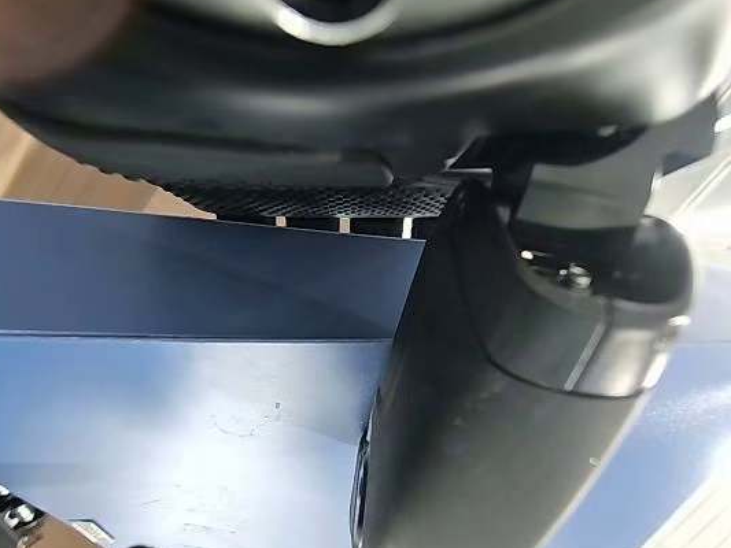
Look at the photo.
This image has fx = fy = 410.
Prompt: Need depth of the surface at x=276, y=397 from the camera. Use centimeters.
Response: Around 10.2 cm.

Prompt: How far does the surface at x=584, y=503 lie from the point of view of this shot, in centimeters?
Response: I'd estimate 13.1 cm.

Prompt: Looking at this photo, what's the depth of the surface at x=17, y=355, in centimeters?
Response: About 9.4 cm from the camera.

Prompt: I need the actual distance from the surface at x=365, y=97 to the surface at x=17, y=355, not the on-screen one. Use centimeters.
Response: Estimated: 9.9 cm.

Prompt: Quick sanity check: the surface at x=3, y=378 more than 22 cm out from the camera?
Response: no

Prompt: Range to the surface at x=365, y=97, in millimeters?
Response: 52 mm, roughly.

